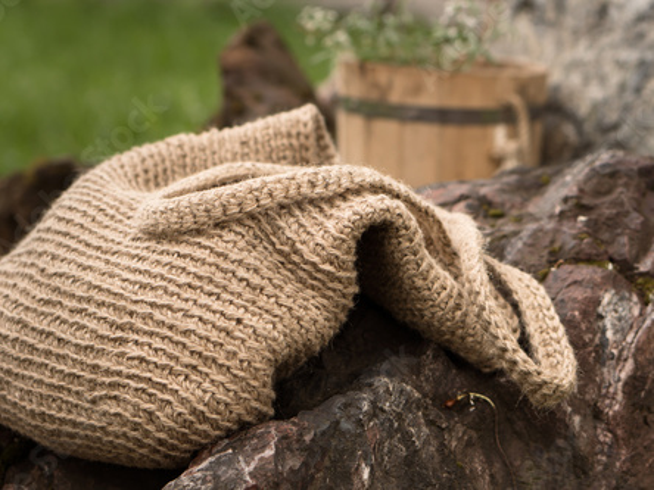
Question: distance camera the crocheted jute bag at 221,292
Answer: 86.0cm from the camera.

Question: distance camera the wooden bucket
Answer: 136.2cm from the camera.

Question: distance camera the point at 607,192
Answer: 101.0cm from the camera.

